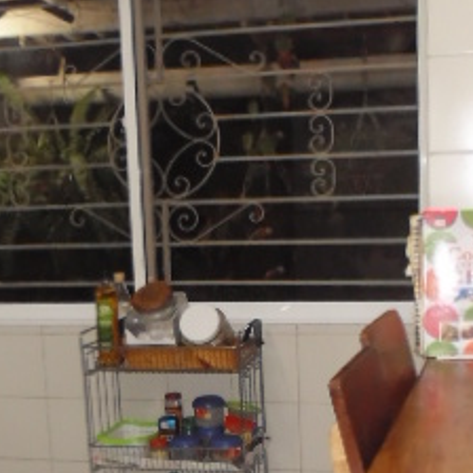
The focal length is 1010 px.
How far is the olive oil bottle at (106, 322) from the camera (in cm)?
293.7
